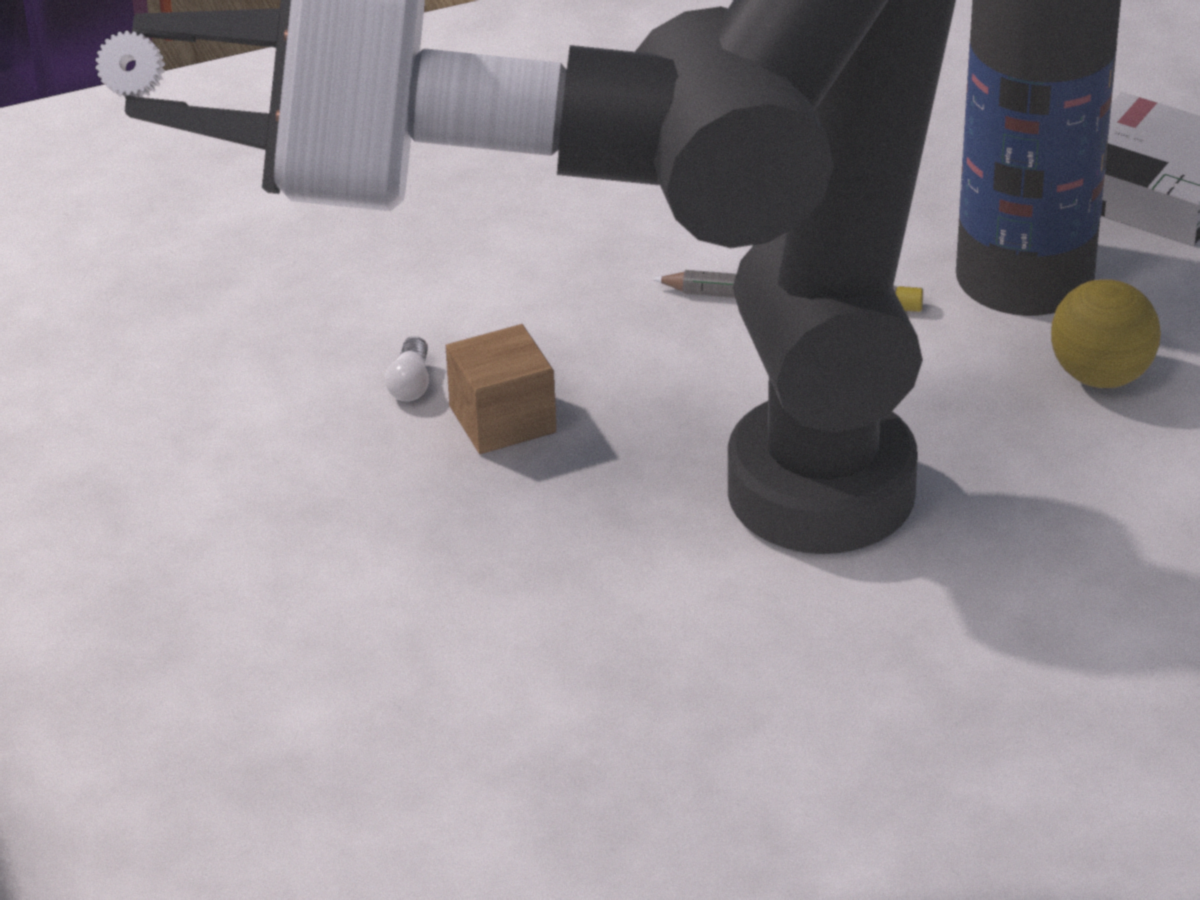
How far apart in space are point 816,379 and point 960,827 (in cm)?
22.5

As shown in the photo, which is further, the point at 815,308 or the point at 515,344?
the point at 515,344

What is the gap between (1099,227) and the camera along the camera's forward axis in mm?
1747

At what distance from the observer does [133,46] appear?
1.38 metres

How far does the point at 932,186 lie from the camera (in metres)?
1.84

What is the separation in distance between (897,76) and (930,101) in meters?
0.03

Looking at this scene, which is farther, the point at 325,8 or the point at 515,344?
the point at 515,344

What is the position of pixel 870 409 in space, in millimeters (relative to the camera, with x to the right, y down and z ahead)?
(130, -19, 1558)

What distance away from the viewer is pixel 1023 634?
1.56m

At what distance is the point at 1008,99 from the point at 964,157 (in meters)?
0.06

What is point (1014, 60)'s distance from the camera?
165.2 cm

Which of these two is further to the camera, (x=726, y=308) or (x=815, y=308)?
(x=726, y=308)

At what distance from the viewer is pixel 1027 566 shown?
5.238 feet

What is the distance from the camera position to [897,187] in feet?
4.90

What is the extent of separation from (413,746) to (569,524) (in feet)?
0.56

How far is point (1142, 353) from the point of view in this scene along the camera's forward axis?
1.67 metres

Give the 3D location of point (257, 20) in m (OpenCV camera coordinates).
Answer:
(-0.145, -0.182, 1.376)
